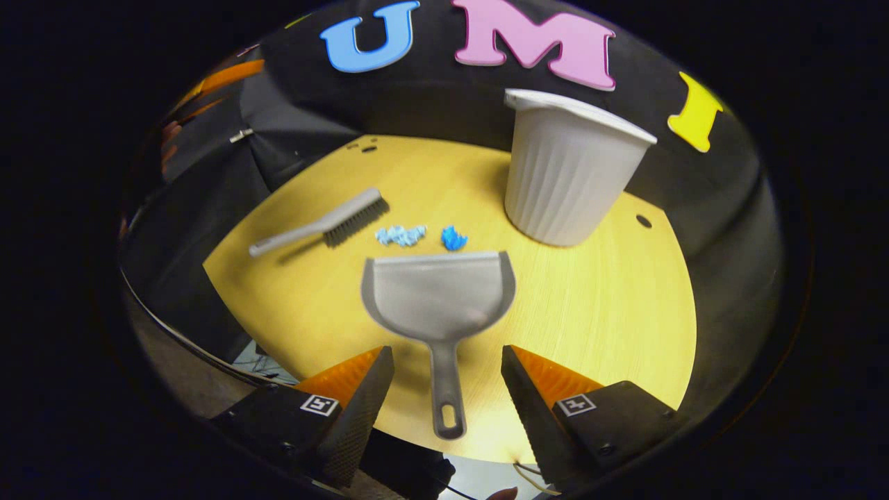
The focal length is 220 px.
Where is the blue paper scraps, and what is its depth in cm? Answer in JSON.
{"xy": [412, 237], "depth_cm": 36.3}
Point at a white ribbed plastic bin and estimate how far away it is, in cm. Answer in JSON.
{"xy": [566, 173], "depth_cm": 23.7}
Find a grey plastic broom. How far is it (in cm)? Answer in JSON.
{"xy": [327, 222], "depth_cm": 34.3}
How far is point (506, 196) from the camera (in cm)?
38.4
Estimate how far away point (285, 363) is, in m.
0.226
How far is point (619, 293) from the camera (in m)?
0.289
